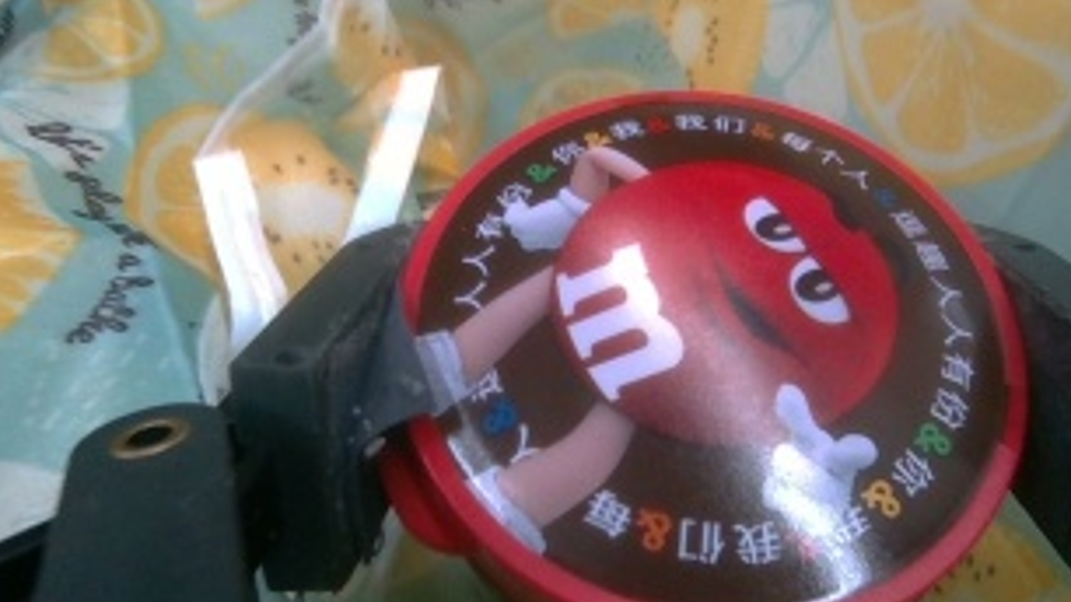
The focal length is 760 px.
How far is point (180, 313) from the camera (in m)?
0.11
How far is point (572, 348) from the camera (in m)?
0.07
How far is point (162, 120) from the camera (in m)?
0.14
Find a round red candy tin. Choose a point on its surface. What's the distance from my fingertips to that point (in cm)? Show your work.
Where the fingertips would meet: pixel (675, 261), depth ≈ 11.2 cm
Round red candy tin: pixel (705, 306), depth ≈ 7.9 cm
Ahead = object depth - fingertip depth = 7.9 - 11.2 = -3.3 cm
Right of the fingertips ≈ 0.1 cm
Down from the fingertips ≈ 0.3 cm
Distance = sqrt(ahead^2 + right^2 + down^2) = sqrt((-3.3)^2 + 0.1^2 + 0.3^2) = 3.3 cm
